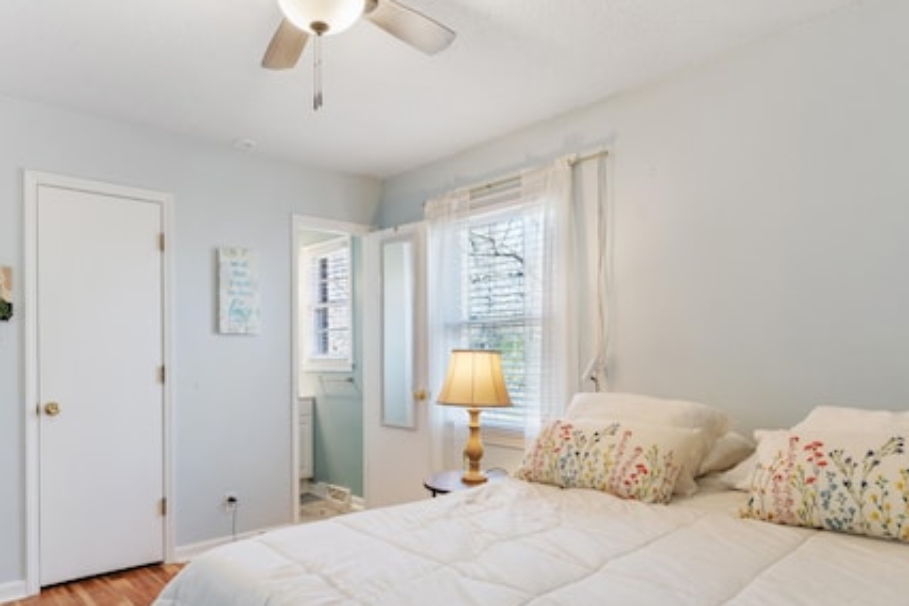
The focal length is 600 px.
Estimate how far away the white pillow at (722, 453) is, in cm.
226.8
